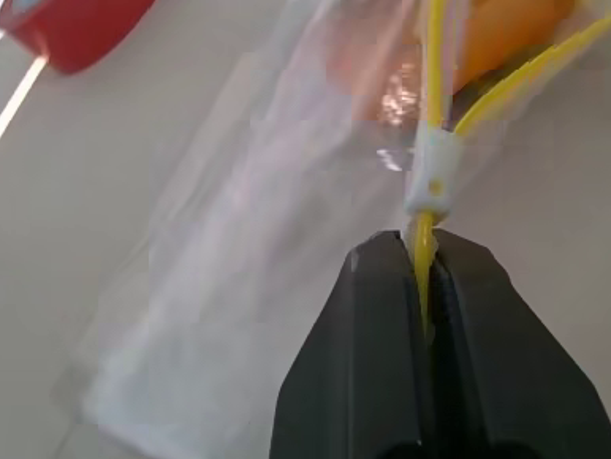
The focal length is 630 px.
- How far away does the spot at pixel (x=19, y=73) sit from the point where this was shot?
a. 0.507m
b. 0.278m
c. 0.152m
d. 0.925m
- a.
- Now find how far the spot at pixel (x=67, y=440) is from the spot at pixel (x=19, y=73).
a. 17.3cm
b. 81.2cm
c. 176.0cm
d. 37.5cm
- d.
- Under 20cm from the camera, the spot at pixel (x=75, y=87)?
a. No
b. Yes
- a.
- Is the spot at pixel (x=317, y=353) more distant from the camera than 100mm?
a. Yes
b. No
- b.
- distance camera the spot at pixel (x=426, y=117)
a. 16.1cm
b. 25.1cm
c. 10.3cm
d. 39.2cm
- c.
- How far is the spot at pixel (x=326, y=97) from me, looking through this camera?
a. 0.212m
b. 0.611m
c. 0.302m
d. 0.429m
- a.
